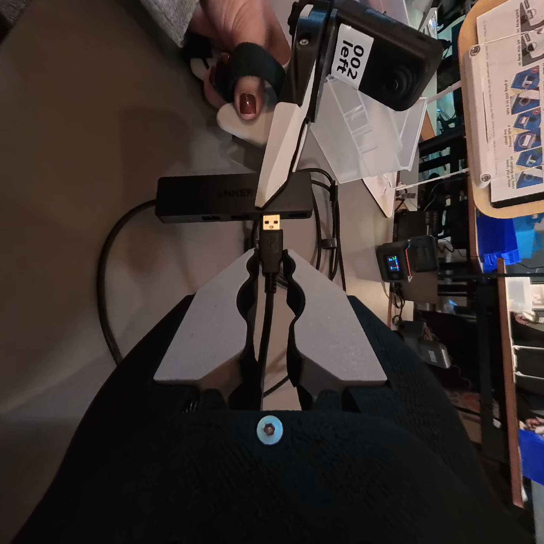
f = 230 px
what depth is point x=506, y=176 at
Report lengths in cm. 37.8 centimetres
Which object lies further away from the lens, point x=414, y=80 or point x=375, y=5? point x=375, y=5
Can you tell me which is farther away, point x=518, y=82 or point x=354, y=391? point x=518, y=82
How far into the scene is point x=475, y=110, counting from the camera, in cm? 37.0 centimetres
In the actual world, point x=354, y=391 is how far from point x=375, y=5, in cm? 49.1 centimetres
